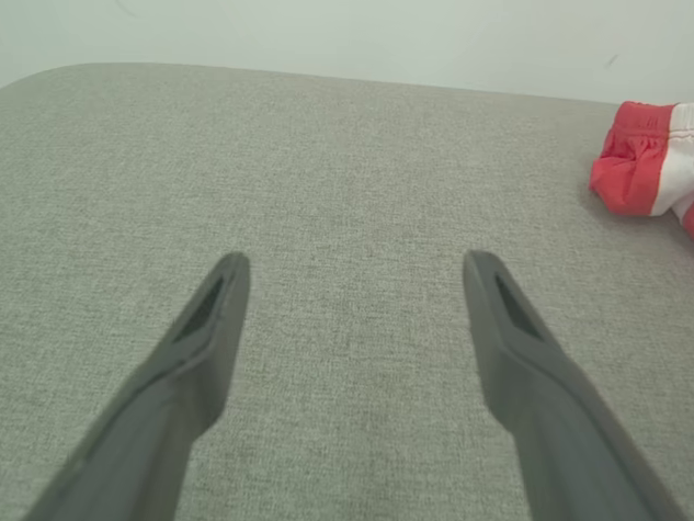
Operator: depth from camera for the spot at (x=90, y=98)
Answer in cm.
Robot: ~39.1 cm
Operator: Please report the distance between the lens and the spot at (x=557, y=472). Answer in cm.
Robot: ~6.6 cm
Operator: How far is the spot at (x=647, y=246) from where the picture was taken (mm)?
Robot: ~272 mm
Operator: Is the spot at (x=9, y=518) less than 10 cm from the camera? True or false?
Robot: False
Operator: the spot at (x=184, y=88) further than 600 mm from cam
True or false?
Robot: False
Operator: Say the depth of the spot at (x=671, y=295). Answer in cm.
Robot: ~24.5 cm
